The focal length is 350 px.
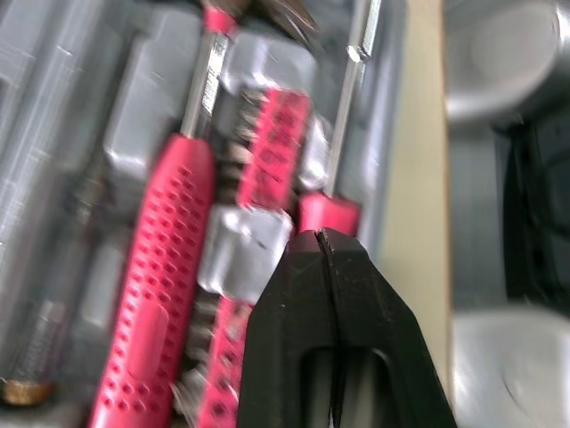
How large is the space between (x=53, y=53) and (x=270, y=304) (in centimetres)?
11.9

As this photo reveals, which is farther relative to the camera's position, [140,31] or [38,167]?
[140,31]

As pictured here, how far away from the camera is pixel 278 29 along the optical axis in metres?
0.14

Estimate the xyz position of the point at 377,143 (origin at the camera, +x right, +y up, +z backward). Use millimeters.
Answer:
(34, 27, -134)

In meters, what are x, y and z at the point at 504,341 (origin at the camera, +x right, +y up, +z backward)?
(0.155, -0.090, -0.248)

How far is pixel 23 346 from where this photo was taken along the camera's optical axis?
0.10 m

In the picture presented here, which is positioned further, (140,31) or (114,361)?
(140,31)

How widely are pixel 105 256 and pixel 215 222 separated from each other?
0.126 feet

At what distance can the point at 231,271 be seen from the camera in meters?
0.12

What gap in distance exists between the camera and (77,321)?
0.11 metres

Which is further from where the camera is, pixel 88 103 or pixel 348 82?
pixel 348 82

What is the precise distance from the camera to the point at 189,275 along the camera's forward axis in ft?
0.38

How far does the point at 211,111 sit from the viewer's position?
0.435ft

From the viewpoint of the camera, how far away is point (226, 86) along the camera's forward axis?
134 mm

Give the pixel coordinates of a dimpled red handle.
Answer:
(166, 267)

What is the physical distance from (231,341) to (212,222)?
0.04 metres

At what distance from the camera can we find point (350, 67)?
0.15 meters

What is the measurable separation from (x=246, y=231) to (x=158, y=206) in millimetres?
31
